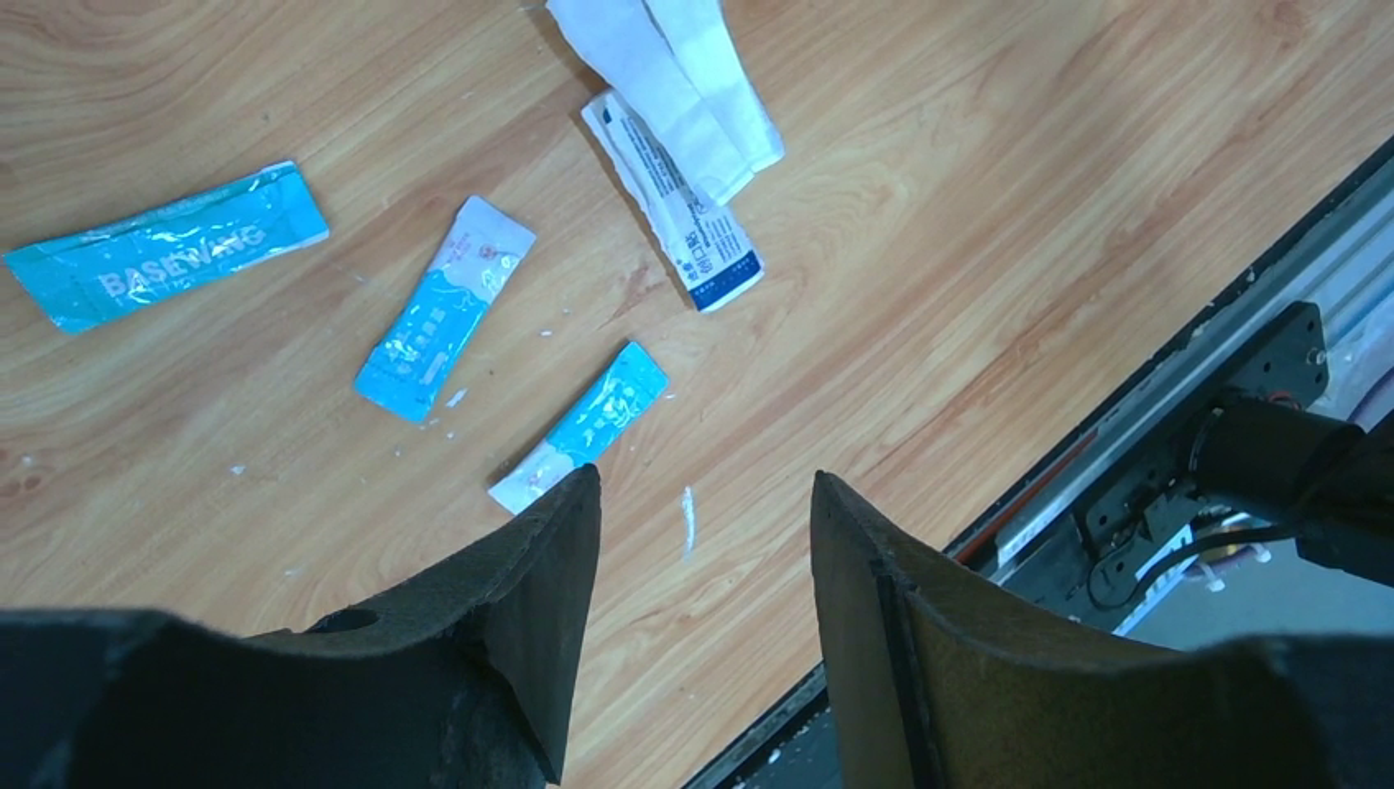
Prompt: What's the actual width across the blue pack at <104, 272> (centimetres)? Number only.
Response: 2.3

